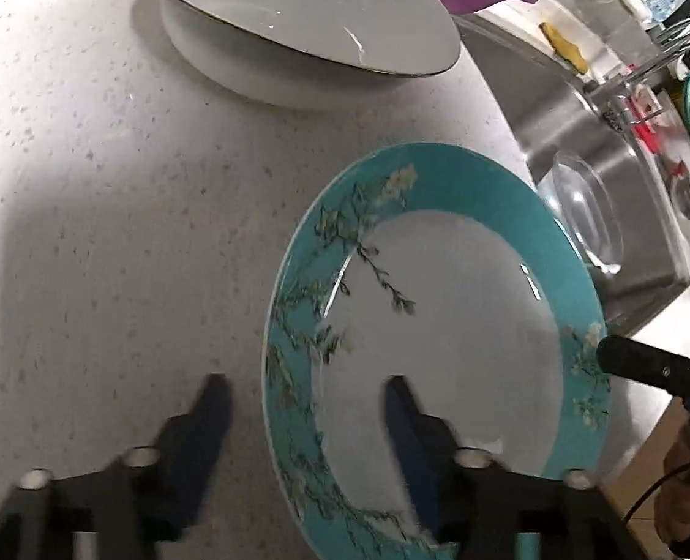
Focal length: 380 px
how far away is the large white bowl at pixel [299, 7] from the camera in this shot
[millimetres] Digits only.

185

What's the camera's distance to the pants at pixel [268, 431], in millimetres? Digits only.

no pants in this image

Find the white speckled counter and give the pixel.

[72, 172]

